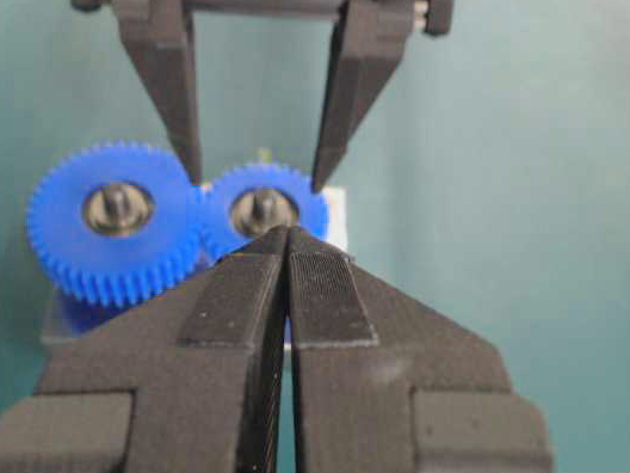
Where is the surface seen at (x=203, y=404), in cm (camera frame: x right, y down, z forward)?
(-1.1, 1.7, 7.8)

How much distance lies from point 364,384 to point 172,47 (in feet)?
0.648

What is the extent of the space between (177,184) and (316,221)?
0.216ft

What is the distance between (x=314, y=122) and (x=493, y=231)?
0.121 m

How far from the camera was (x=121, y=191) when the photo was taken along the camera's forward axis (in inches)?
12.76

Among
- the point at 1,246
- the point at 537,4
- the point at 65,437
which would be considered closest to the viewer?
the point at 65,437

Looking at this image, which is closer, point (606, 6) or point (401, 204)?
point (401, 204)

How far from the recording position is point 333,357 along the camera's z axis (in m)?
0.085

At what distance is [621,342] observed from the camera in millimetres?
369

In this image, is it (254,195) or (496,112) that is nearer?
(254,195)

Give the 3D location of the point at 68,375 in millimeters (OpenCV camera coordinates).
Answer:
(-26, 15, 81)

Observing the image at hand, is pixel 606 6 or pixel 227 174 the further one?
pixel 606 6

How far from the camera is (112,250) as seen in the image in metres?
0.322

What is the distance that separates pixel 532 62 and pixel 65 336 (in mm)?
333

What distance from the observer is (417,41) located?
497 millimetres

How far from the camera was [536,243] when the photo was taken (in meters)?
0.402

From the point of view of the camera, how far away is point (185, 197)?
341 millimetres

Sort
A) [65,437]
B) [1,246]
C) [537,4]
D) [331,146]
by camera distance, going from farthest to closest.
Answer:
[537,4], [1,246], [331,146], [65,437]

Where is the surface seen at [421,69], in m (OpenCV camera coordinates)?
(0.068, -0.105, 0.479)

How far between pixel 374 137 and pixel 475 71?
9.3 centimetres

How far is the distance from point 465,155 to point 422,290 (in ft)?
0.326

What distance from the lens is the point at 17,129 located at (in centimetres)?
42.6

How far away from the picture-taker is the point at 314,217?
34.2cm
